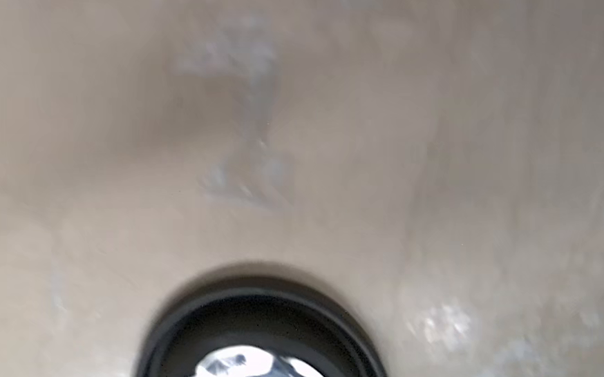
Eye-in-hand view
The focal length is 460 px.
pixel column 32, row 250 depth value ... 15.5 cm.
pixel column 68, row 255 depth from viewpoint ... 15.7 cm.
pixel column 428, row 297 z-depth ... 17.1 cm.
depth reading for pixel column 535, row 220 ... 17.1 cm.
